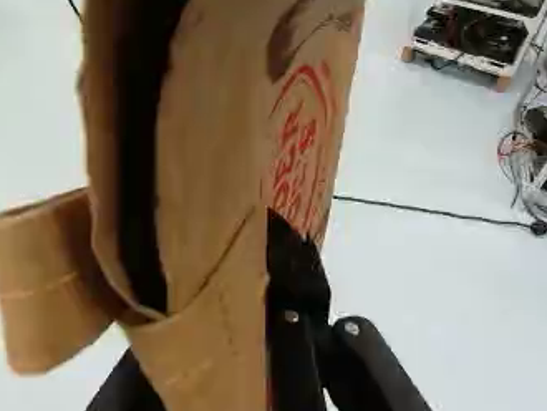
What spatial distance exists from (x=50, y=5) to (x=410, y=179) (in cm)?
254.1

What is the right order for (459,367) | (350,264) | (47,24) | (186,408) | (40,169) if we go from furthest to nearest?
1. (47,24)
2. (40,169)
3. (350,264)
4. (459,367)
5. (186,408)

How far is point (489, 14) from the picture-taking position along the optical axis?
1.915 m

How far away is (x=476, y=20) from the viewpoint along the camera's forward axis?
6.423 feet

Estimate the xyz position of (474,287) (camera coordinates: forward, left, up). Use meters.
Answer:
(1.221, -0.586, -0.235)

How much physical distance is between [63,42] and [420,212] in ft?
6.778

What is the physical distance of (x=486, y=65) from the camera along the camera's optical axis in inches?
75.88

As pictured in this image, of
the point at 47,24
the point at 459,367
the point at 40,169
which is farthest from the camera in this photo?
the point at 47,24

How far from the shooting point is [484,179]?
154.7cm

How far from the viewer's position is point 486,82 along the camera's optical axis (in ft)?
6.780

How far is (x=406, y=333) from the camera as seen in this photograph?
1105mm

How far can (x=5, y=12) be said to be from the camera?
2341mm

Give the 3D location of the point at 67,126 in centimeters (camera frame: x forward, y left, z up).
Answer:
(159.7, 87.2, 33.2)

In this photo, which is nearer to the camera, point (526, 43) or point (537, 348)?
point (537, 348)

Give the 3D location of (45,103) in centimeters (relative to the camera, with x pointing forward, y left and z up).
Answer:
(169.9, 103.5, 46.1)

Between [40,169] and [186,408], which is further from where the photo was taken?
[40,169]

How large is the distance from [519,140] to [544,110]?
15.0cm

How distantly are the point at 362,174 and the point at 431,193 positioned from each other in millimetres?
258

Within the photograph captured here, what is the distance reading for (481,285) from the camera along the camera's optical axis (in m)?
1.228

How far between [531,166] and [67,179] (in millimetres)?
1694

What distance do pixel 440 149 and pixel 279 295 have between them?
1.683 meters

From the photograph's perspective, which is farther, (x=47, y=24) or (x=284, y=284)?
(x=47, y=24)

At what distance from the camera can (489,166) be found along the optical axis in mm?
1601
